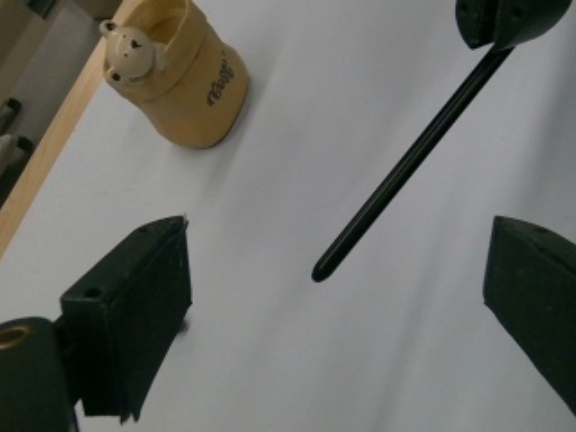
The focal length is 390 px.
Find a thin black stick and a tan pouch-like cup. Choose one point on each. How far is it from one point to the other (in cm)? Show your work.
Thin black stick: at (427, 139), depth ≈ 11.6 cm
Tan pouch-like cup: at (189, 92), depth ≈ 25.8 cm
Difference across the image ≈ 12.5 cm
Depth difference = 25.8 − 11.6 = 14.2 cm
Distance = √(difference across the image² + depth difference²) = √(12.5² + 14.2²) = 18.9 cm
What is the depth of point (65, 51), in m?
1.848
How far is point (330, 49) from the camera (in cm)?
28.4
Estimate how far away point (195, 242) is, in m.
0.274
